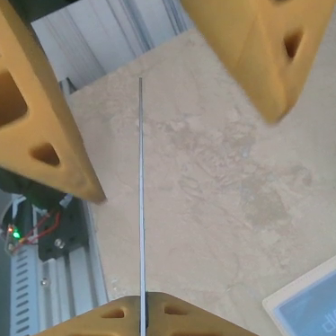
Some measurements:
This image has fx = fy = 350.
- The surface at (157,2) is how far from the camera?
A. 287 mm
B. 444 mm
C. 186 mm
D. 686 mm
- D. 686 mm
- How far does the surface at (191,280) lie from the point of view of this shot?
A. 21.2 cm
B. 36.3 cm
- B. 36.3 cm
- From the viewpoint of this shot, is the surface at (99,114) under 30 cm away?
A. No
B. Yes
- A. No
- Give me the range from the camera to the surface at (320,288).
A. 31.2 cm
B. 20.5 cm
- A. 31.2 cm
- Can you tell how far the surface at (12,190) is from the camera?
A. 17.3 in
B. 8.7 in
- A. 17.3 in
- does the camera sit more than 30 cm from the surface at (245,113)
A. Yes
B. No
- A. Yes
